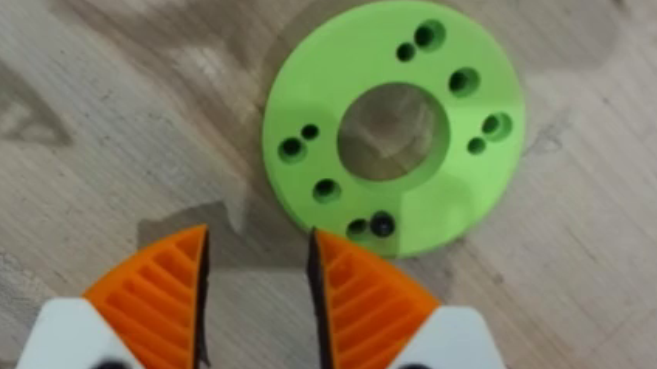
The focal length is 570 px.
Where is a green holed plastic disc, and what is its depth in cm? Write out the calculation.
Position in the image: (395, 41)
Endpoints: (275, 83), (515, 166)
Size in pixels = sqrt((515 - 275)^2 + (166 - 83)^2) = 254 px
True size: about 8.7 cm
Distance from the camera = focal length * true size / size in pixels = 570 * 8.7 / 254 = 19.5 cm
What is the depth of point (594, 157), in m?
0.211
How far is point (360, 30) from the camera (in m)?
0.181
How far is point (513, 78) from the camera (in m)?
0.185
